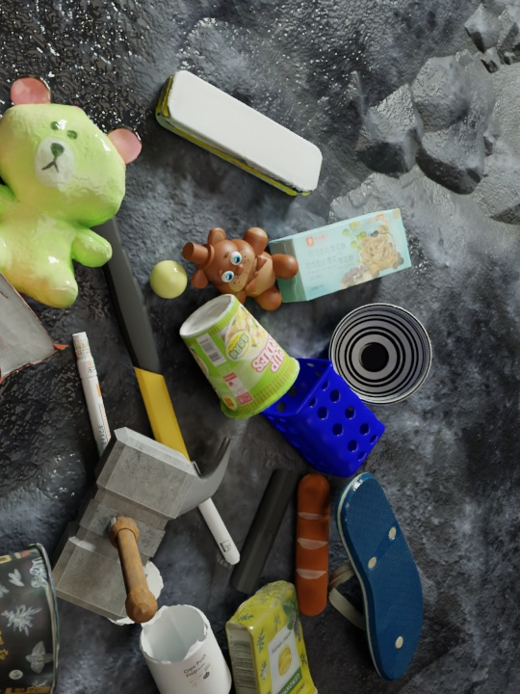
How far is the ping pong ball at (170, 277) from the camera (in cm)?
93.5
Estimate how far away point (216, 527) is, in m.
0.971
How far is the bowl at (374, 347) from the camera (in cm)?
106.3
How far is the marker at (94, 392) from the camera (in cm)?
90.5
